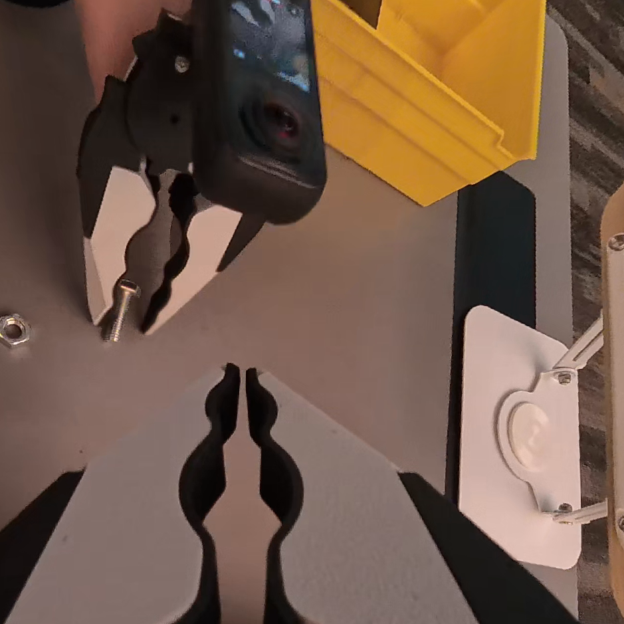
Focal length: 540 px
Input: Quick one: depth of the spot at (33,430)?
Output: Maybe 0.274 meters.
Input: Quick one: depth of the spot at (191,318)?
Output: Maybe 0.355 meters.
Input: Quick one: depth of the spot at (1,3)?
Output: Maybe 0.354 meters.
Input: Quick one: depth of the spot at (273,119)?
Output: Maybe 0.189 meters.
Input: Quick one: depth of the spot at (347,280)?
Output: Maybe 0.448 meters.
Input: Quick one: depth of the spot at (182,87)?
Output: Maybe 0.239 meters.
